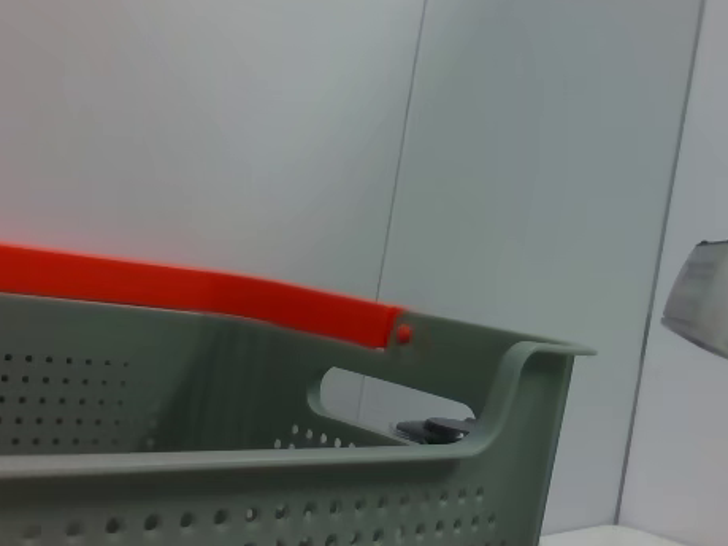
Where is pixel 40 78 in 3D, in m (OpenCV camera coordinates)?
(-0.159, -0.096, 0.477)

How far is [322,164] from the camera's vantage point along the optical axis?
0.612m

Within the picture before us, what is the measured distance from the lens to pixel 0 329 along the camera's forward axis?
467mm

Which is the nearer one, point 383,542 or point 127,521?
point 127,521

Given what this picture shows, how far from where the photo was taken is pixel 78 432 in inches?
19.60

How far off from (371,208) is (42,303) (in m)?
0.242

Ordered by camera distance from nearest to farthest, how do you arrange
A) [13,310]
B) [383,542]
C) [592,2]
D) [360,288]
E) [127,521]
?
[127,521] < [383,542] < [13,310] < [360,288] < [592,2]

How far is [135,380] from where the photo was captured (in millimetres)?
515

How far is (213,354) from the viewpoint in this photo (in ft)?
1.748

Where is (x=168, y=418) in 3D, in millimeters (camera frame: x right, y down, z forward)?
(-106, 79, 529)

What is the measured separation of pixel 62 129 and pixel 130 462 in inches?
11.86

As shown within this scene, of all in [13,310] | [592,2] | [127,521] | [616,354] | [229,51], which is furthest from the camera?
[616,354]

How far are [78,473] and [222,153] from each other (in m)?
0.358

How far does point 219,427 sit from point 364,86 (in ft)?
0.788

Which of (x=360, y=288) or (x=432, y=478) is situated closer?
(x=432, y=478)

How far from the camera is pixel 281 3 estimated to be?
22.44 inches

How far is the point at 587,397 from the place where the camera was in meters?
0.873

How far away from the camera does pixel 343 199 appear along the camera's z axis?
0.628 metres

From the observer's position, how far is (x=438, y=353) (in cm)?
45.7

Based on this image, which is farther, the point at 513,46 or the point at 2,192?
the point at 513,46

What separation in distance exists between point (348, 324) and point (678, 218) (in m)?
0.533

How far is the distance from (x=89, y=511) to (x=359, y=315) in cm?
27.5

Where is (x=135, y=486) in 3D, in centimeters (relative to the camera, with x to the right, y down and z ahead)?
(-5.5, 5.2, 23.6)
